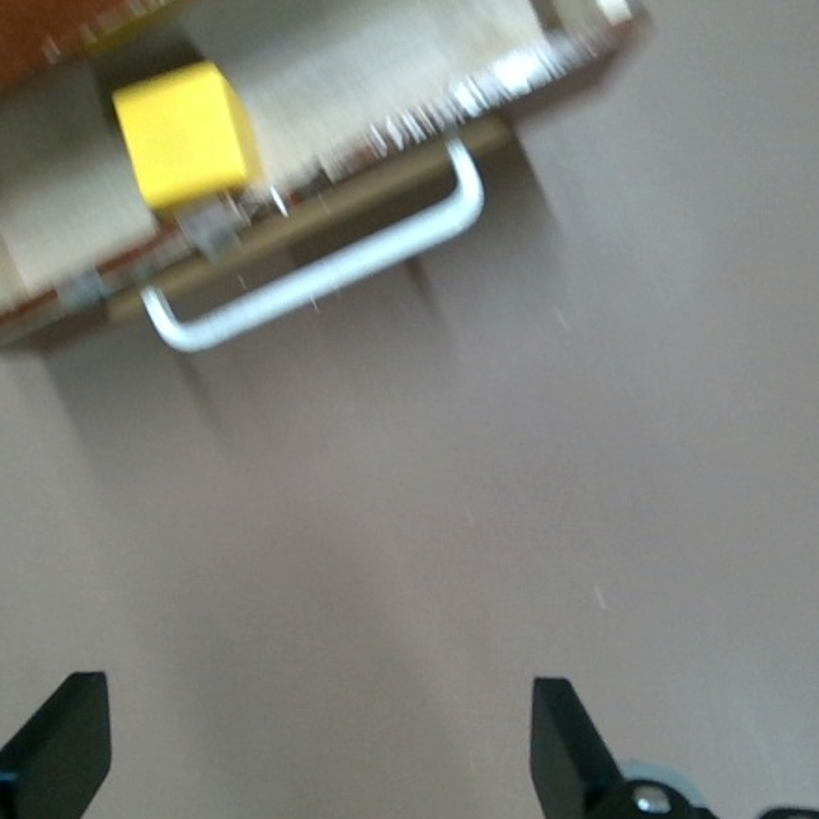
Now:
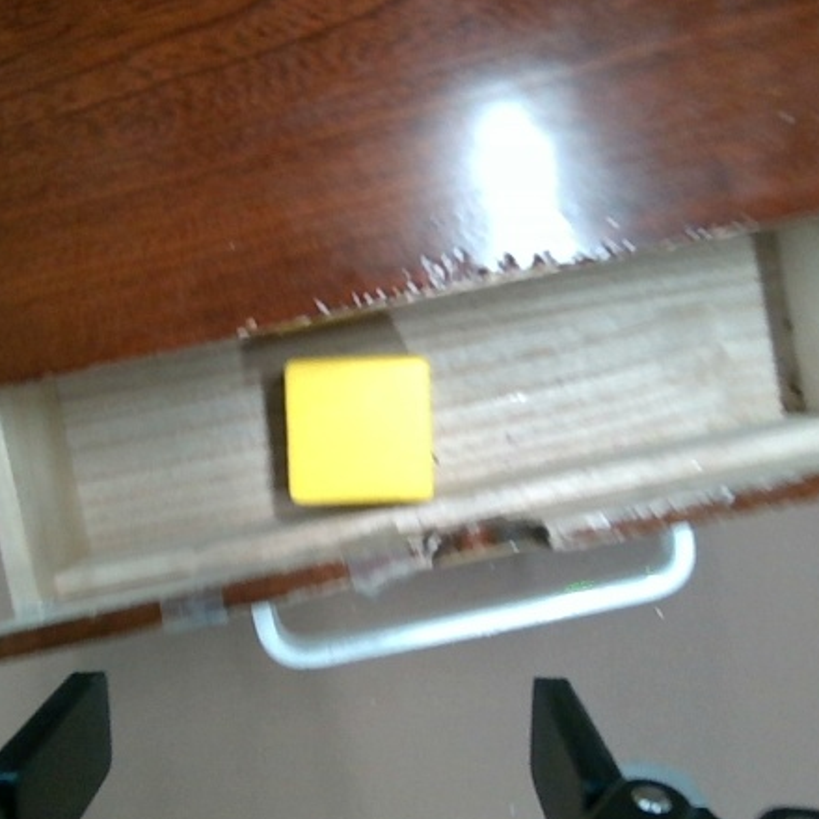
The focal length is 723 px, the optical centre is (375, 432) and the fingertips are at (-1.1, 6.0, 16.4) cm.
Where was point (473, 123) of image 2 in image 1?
out of view
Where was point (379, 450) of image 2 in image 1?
[196, 144]
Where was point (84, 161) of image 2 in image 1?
out of view
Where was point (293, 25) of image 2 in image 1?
out of view
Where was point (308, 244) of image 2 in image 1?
out of view
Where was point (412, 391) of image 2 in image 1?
[211, 91]
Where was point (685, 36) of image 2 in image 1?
out of view
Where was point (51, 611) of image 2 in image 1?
out of view
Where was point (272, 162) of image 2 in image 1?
out of view
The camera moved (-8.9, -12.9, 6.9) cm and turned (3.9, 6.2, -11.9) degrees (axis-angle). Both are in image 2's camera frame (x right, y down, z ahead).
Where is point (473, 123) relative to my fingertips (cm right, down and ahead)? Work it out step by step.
In image 1: out of view, so can't triangulate
Depth ≈ 20.9 cm
Right of the camera = (x − centre x) × depth / focal length = (473 − 375) × 20.9 / 723 = 2.8 cm
Down from the camera = (y − centre y) × depth / focal length = (123 − 432) × 20.9 / 723 = -8.9 cm
Offset = (right, down, depth) − fingertips = (2.8, -8.9, 20.9) − (-1.1, 6.0, 16.4) = (3.9, -14.9, 4.5) cm
Between the fingers? no
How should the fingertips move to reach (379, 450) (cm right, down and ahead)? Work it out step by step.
In image 1: (196, 144)
Lens distortion: small
Without the rotation = (196, 144) rotated by (-3.9, -6.2, 11.9) degrees = (176, 154)
Shift in y = 154 − 450 = -296 px
Pixels from centre = 154 − 432 = -278 px
Depth = (focal length × move down − pixels from centre × move ahead) / shift = (723 × (-12.9) − (-278) × 6.9) / (-296) = (-9326.7 − (-1918.2)) / (-296) = -7408.5 / (-296) = 25.0 cm
Right of the camera = (x − centre x) × depth / focal length = (379 − 375) × 25.0 / 723 = 0.1 cm
Down from the camera = (y − centre y) × depth / focal length = (450 − 432) × 25.0 / 723 = 0.6 cm
Offset = (right, down, depth) − fingertips = (0.1, 0.6, 25.0) − (-1.1, 6.0, 16.4) = (1.2, -5.4, 8.6) cm
Between the fingers? no
